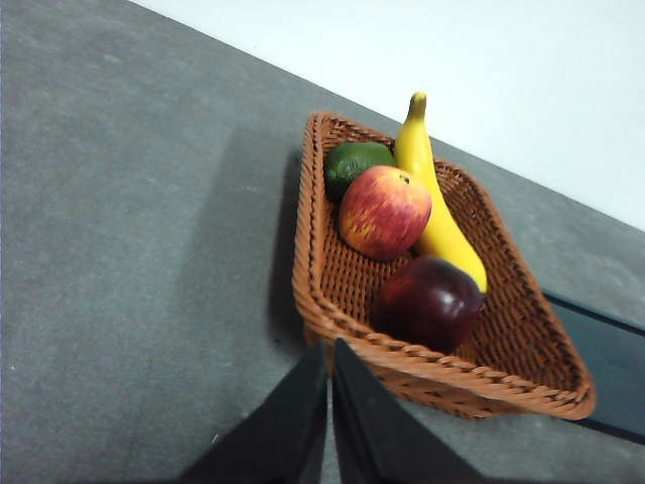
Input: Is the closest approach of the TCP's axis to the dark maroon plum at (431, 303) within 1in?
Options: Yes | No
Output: No
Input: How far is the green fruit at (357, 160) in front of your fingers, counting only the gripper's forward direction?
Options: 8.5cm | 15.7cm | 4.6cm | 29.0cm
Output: 29.0cm
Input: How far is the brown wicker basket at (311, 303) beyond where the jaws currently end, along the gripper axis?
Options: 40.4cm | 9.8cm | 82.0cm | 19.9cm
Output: 9.8cm
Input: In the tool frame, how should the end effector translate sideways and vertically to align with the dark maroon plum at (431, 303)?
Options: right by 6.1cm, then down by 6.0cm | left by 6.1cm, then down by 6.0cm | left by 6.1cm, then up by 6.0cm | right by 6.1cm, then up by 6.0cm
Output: right by 6.1cm, then down by 6.0cm
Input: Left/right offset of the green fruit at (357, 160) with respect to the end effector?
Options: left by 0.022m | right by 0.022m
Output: right by 0.022m
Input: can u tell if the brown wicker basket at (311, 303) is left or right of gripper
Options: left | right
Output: left
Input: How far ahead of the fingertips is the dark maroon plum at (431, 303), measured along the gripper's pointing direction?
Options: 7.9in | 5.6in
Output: 5.6in
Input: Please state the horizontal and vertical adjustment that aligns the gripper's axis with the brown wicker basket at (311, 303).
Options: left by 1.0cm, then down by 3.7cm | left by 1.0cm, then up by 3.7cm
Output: left by 1.0cm, then down by 3.7cm
